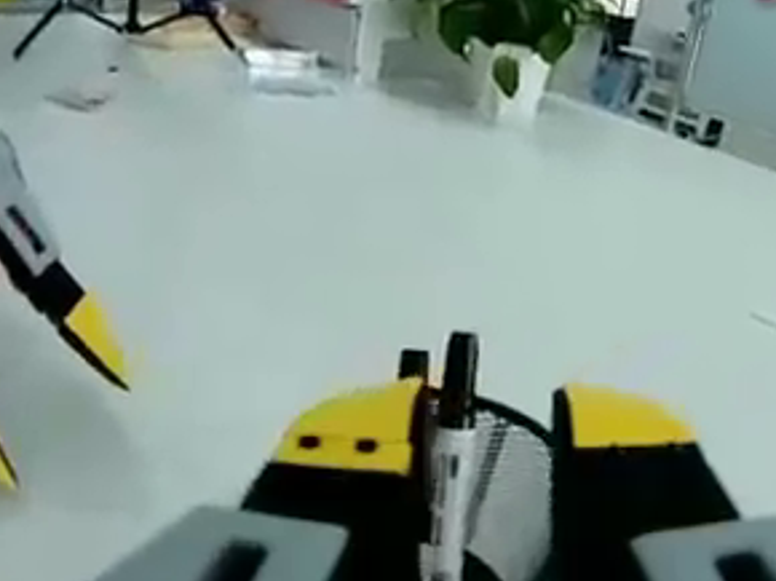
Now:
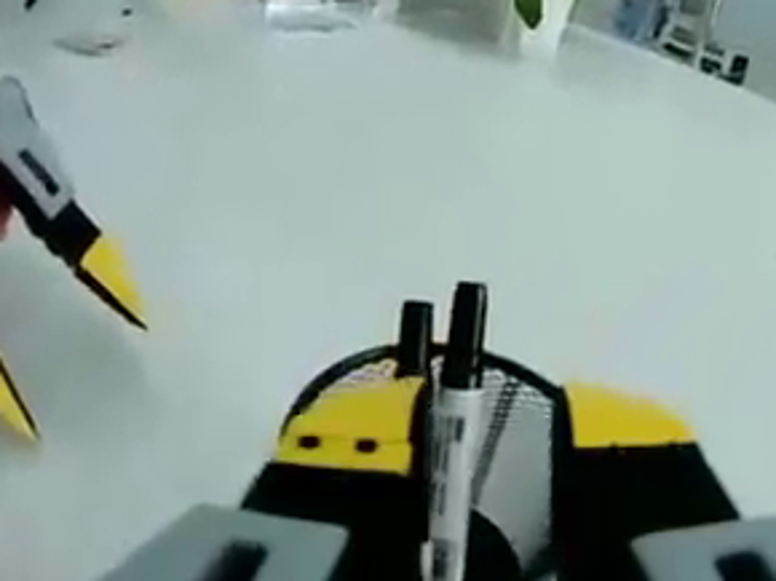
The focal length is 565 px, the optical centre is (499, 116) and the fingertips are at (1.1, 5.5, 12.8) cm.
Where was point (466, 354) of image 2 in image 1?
[459, 397]
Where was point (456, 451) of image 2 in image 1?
[451, 486]
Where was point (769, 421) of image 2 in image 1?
[752, 464]
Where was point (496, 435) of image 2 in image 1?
[487, 476]
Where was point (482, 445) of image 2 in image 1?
[475, 485]
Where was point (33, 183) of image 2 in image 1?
[20, 240]
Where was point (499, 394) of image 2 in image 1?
[490, 435]
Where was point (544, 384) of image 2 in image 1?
[533, 424]
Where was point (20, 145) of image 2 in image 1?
[7, 201]
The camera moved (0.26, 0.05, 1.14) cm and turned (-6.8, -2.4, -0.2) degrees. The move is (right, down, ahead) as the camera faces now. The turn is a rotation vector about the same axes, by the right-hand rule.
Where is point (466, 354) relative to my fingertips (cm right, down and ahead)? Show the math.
Match in image 1: (459, 397)
Lens distortion: too large to triangulate
Estimated depth ≈ 15.7 cm
Right of the camera ≈ -1.0 cm
Down from the camera ≈ 7.1 cm
From the fingertips = (right, down, depth) - fingertips = (-1.0, 7.1, 15.7) - (1.1, 5.5, 12.8) = (-2.1, 1.6, 2.9) cm
Would closing now pinch that exact spot? no
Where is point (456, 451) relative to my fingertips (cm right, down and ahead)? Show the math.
Match in image 1: (451, 486)
Lens distortion: too large to triangulate
Estimated depth ≈ 14.7 cm
Right of the camera ≈ -1.3 cm
Down from the camera ≈ 10.0 cm
From the fingertips = (right, down, depth) - fingertips = (-1.3, 10.0, 14.7) - (1.1, 5.5, 12.8) = (-2.4, 4.5, 1.9) cm
Would closing now pinch that exact spot? no
